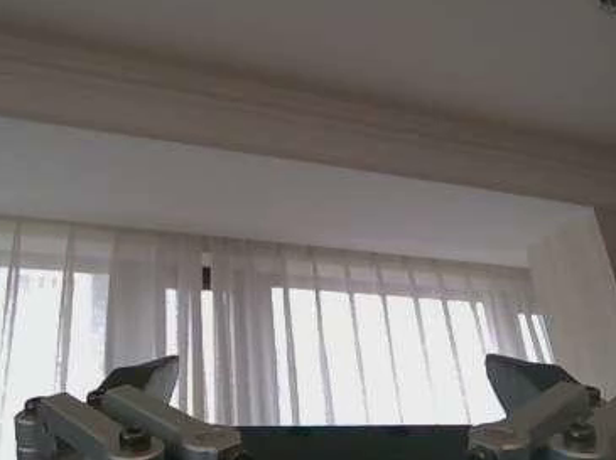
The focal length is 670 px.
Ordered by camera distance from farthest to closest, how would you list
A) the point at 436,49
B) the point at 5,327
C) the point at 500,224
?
the point at 500,224
the point at 5,327
the point at 436,49

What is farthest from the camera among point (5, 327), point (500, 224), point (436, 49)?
point (500, 224)

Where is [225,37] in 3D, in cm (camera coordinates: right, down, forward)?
(-24.3, -56.7, 194.3)

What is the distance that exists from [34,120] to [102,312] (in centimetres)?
95.2

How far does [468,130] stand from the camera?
2457 millimetres

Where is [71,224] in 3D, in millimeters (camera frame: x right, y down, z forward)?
(-927, -22, 2604)

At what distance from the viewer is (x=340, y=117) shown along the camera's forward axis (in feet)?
7.42

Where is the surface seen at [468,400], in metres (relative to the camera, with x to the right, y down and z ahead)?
(0.733, 0.777, 3.079)

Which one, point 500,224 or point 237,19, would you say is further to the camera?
point 500,224

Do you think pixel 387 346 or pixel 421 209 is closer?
pixel 421 209

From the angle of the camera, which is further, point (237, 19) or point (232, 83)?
point (232, 83)

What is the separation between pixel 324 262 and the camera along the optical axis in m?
3.10

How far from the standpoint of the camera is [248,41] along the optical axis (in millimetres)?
1966

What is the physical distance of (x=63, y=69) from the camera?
1903 millimetres

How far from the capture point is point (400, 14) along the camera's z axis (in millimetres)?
1901

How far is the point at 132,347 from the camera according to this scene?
2.55m

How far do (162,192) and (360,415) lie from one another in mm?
1196

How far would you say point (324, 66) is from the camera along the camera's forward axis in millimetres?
2104

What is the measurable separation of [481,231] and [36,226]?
5.889 feet

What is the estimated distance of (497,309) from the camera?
339.3 centimetres

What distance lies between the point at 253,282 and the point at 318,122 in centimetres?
93.7

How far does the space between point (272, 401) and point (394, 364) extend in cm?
61.0

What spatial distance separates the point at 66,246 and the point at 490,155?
166.5 cm
